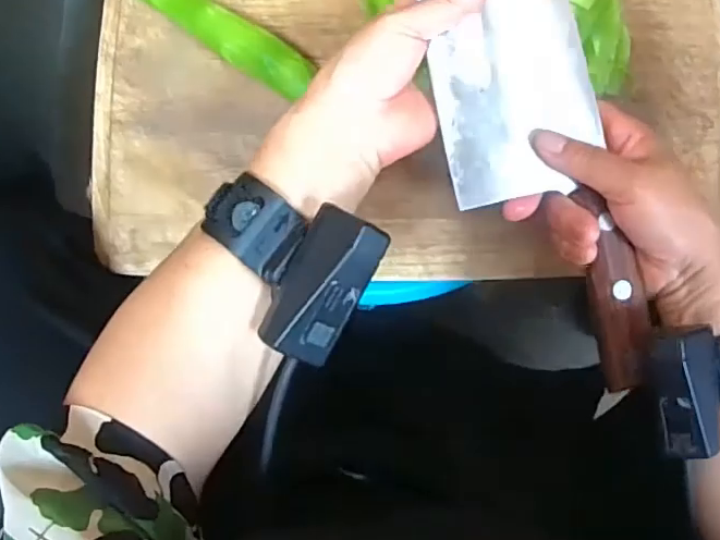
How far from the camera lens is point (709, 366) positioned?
289mm

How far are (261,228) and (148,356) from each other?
0.080 m

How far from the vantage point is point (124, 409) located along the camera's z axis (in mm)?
282

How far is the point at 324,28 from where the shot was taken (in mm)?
452

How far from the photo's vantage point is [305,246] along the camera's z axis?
29.6 cm

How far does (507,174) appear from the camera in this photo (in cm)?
34.5

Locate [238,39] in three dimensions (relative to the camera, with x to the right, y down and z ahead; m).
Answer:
(-0.086, -0.149, 0.425)

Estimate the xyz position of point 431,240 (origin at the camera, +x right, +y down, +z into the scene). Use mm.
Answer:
(49, -20, 455)

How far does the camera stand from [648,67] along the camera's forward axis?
0.435 m

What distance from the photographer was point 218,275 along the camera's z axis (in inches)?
11.98

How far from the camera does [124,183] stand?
480 millimetres

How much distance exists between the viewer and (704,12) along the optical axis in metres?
0.420

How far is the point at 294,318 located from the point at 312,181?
70 mm

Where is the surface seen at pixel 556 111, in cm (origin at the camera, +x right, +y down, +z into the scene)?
(10.5, -8.6, 34.1)
